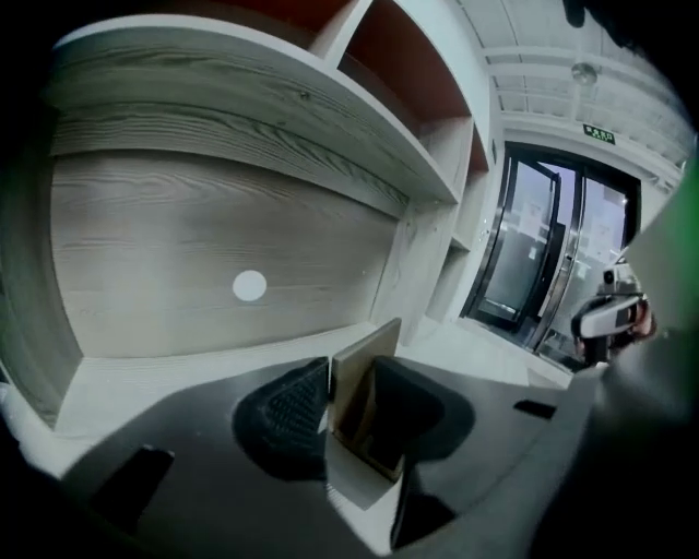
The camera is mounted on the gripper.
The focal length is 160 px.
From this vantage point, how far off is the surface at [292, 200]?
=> About 20.1 cm.
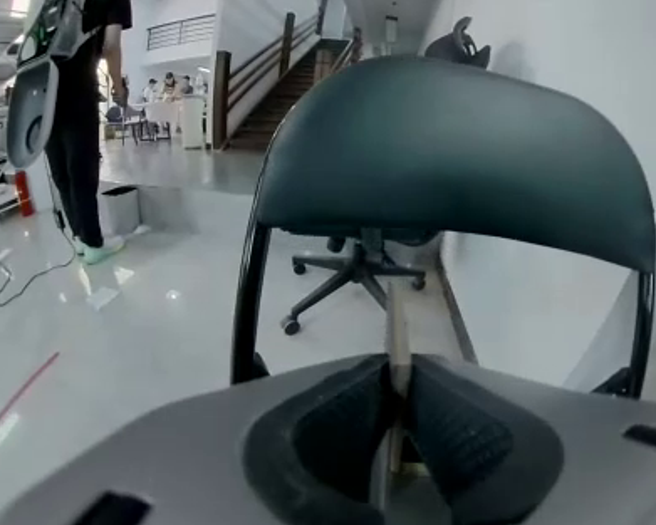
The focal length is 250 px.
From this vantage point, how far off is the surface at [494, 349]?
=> About 60.4 cm.
